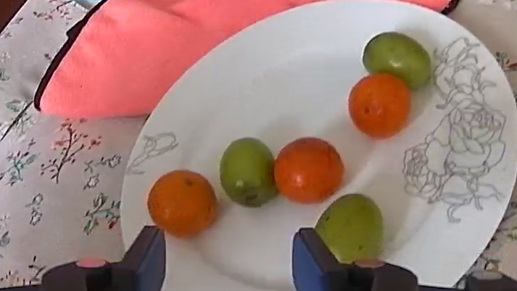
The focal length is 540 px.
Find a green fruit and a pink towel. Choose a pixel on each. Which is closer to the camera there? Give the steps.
Green fruit: at (390, 52), depth: about 24.9 cm
Pink towel: at (116, 65), depth: about 36.8 cm
Depths: 24.9 < 36.8
Closer: green fruit
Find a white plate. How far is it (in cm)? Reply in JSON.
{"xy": [277, 81], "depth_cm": 30.6}
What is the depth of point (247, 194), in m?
0.25
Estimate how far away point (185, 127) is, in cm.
31.0
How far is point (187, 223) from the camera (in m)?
0.25
